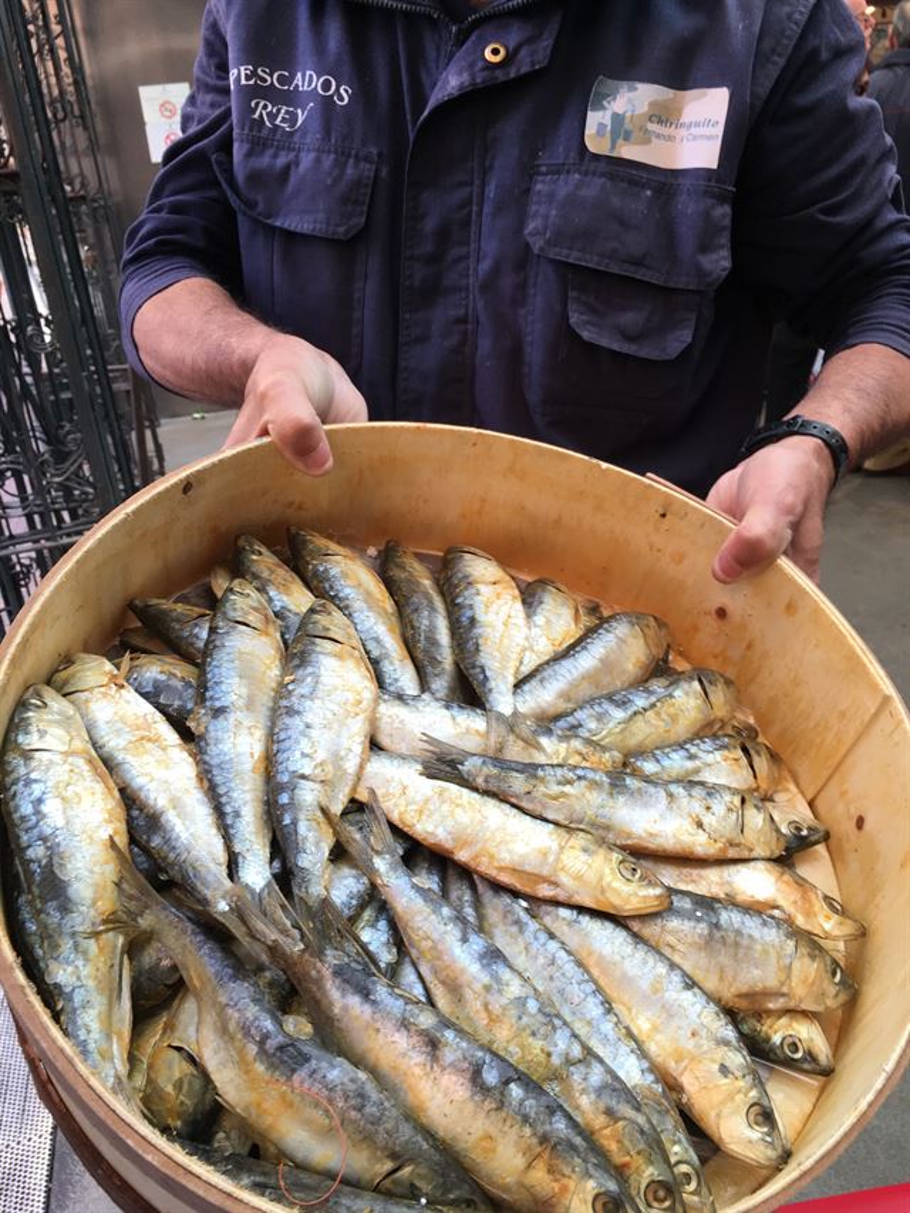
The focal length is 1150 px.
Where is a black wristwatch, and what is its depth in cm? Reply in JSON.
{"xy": [801, 430], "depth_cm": 76.2}
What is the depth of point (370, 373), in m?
0.853
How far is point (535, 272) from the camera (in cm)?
80.0
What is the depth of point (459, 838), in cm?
59.4
